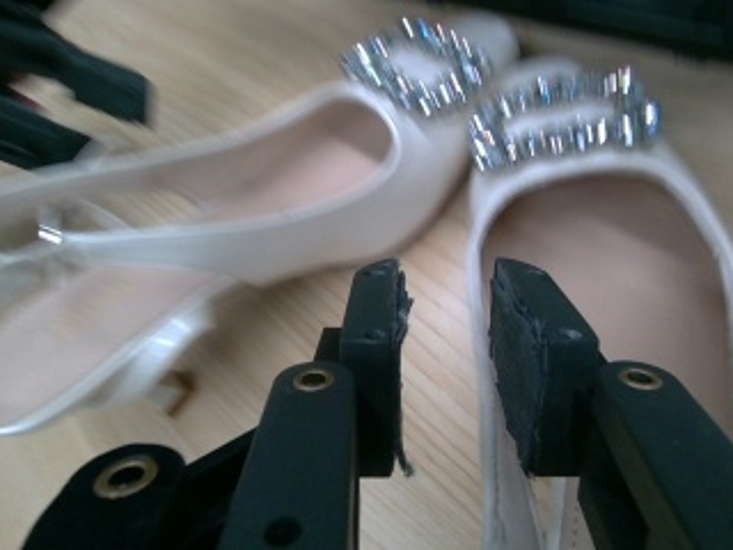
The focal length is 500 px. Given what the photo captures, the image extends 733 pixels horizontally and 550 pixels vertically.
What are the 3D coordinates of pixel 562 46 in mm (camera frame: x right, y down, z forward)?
(87, -101, 212)

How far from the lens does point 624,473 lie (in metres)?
0.058

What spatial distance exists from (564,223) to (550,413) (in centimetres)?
12.0

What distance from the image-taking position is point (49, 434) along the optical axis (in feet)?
0.808

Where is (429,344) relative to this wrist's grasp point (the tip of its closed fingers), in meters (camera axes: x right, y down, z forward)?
(0.005, 0.019, 0.071)

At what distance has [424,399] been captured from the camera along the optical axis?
17.5 cm

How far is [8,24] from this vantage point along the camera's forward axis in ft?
0.746

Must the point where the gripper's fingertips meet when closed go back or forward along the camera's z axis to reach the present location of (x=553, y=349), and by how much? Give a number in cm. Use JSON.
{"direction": "back", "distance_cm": 4.0}

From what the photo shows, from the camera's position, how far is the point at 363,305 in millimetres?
86

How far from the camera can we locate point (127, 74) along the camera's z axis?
0.240m

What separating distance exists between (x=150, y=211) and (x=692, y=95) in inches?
10.47

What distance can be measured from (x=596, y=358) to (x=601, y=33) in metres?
0.186

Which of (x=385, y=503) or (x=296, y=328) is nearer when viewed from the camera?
(x=385, y=503)

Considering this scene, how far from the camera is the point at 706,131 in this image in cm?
17.0

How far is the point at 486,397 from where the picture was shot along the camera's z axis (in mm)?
165

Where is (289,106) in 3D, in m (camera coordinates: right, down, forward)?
(-0.041, -0.091, 0.272)

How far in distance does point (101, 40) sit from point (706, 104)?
41.5cm

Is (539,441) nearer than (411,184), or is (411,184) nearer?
(539,441)

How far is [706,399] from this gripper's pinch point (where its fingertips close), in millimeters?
80

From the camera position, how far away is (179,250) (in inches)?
6.23

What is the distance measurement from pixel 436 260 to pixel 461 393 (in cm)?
5.3

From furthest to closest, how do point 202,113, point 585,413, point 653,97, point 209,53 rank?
point 209,53, point 202,113, point 653,97, point 585,413

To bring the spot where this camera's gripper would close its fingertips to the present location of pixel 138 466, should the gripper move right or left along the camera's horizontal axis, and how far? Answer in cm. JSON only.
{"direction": "left", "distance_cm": 4.5}

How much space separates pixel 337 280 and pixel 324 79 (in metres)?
0.123

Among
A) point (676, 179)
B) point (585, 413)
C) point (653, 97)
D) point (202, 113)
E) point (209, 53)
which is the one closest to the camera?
point (585, 413)

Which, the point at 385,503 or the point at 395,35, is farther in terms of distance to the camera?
the point at 395,35

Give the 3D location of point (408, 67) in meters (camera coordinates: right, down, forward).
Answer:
(0.016, -0.077, 0.184)
